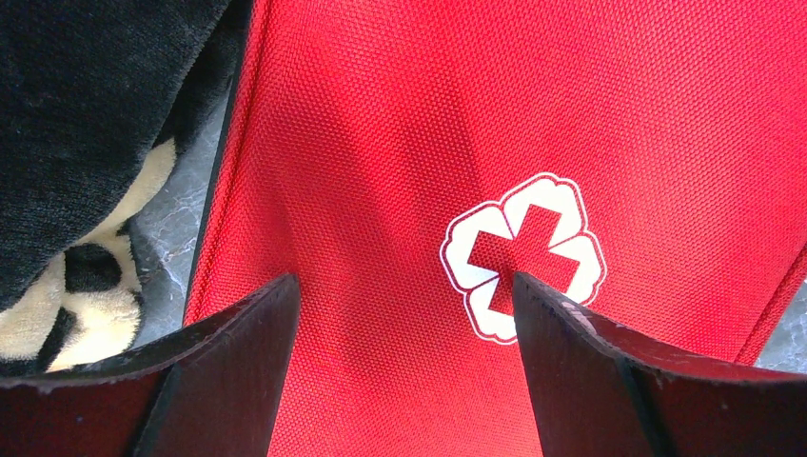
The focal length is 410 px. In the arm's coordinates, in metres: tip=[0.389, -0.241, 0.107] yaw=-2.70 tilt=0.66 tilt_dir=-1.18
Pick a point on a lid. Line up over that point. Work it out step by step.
Lid: pixel (571, 114)
Going straight down, the gripper lands at: (404, 274)
Error right in the picture ~ 0.060 m
Error up in the picture ~ 0.059 m
Picture right, in the arm's axes = (cos(yaw), sin(yaw)) = (cos(-2.70), sin(-2.70)) = (-0.904, -0.427)
Picture up, in the arm's axes = (-sin(yaw), cos(yaw)) = (0.427, -0.904)
Move = error right * picture right + error up * picture up = 0.060 * (-0.904, -0.427) + 0.059 * (0.427, -0.904) = (-0.029, -0.079) m
New position = tip + move = (0.389, -0.241) + (-0.029, -0.079) = (0.360, -0.320) m
Distance to move = sqrt((-0.029)**2 + (-0.079)**2) = 0.084 m
Already lined up (within 0.02 m)? 0.084 >= 0.02, so no
